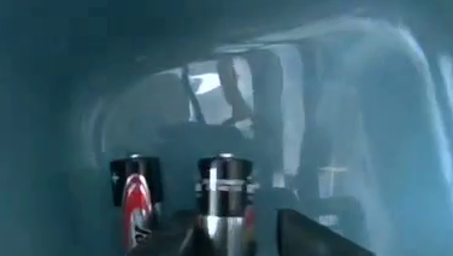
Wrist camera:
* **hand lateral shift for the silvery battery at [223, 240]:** 0.006 m left.
